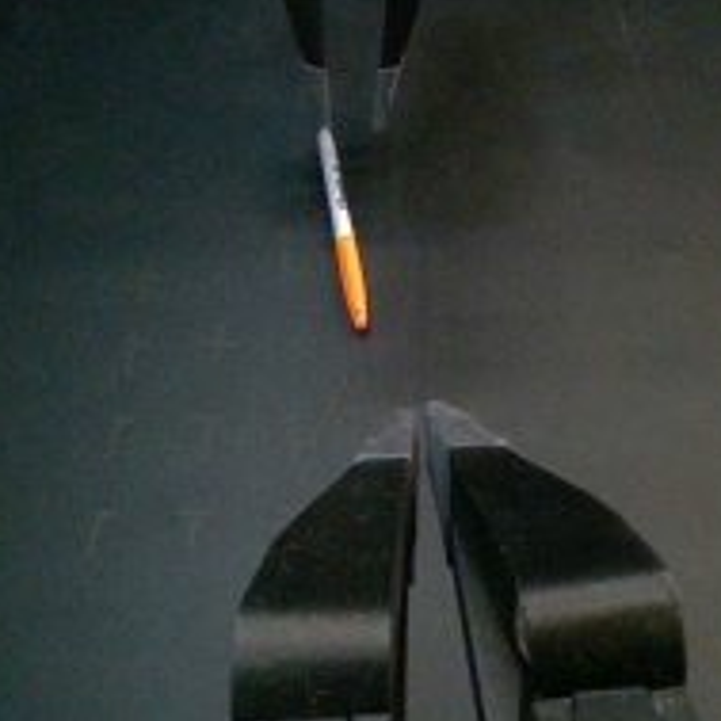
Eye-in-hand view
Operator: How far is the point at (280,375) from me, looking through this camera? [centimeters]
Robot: 34.5 cm from the camera.
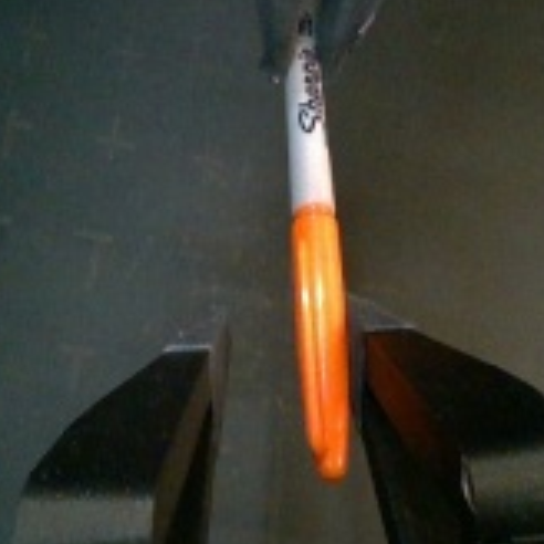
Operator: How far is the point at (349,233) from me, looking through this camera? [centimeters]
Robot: 26.0 cm from the camera.
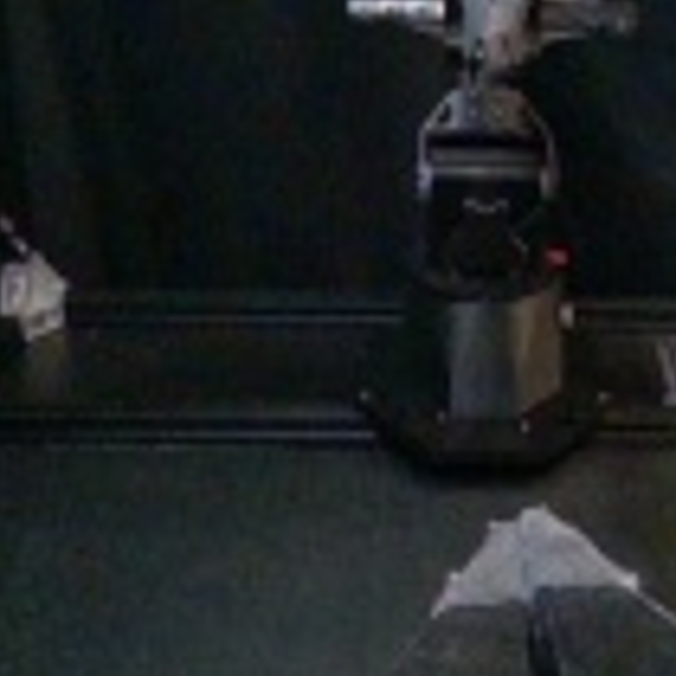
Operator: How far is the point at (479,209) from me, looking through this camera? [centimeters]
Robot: 74.7 cm from the camera.
